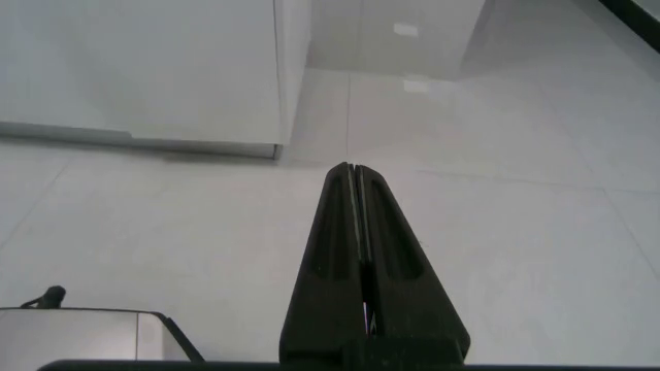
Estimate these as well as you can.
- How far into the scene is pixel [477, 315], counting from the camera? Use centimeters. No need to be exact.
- Approximately 72 cm.
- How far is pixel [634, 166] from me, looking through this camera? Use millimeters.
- Approximately 1035 mm.
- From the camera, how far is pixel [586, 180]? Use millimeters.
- Approximately 989 mm.
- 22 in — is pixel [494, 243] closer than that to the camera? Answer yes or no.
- No.
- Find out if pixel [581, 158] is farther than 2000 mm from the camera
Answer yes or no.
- No.
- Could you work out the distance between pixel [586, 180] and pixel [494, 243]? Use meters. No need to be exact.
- Approximately 0.42 m.
